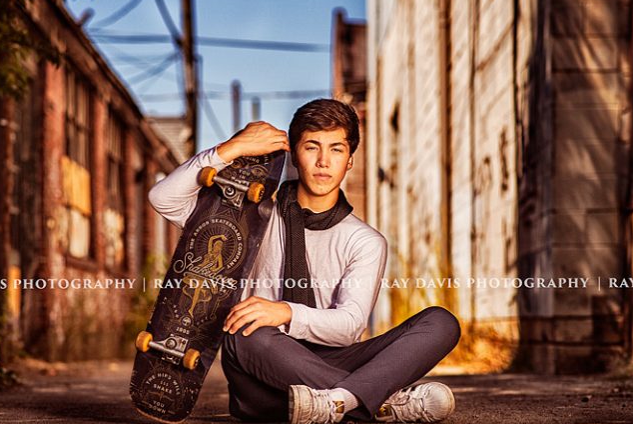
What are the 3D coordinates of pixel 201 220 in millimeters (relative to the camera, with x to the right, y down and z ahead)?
(-437, 32, 3905)

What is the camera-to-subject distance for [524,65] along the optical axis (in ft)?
26.0

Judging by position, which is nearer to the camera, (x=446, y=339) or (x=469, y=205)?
(x=446, y=339)

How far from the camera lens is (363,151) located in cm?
2378

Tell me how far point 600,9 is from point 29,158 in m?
7.32

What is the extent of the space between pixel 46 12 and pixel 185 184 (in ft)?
30.1

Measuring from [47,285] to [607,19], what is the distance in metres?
7.73

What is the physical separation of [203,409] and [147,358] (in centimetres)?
118

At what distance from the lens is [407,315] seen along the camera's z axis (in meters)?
10.5

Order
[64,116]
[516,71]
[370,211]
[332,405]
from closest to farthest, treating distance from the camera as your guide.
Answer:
1. [332,405]
2. [516,71]
3. [64,116]
4. [370,211]

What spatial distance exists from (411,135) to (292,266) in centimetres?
1043

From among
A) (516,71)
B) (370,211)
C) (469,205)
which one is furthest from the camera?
(370,211)

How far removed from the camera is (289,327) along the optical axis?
3613mm

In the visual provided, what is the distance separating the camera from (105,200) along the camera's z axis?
1628cm

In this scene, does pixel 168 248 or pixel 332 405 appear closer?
pixel 332 405

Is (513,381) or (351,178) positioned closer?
(513,381)

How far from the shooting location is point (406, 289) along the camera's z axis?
35.7 feet

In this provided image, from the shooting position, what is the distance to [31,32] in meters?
11.7

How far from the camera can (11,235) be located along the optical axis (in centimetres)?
1163

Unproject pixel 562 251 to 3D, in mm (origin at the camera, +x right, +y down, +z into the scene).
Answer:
(1686, 270, 7083)

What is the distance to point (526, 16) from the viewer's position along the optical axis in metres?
7.89

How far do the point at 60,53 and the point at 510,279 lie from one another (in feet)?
12.7

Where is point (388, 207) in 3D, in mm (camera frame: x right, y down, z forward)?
(1214, -76, 17310)
